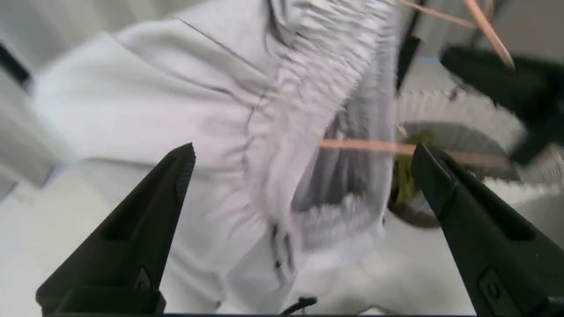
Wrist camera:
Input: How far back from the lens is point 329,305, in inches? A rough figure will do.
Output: 40 inches.
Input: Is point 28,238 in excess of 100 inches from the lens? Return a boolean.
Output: False
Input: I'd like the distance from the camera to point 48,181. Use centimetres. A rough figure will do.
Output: 131 centimetres.
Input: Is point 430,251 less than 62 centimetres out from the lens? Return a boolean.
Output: False
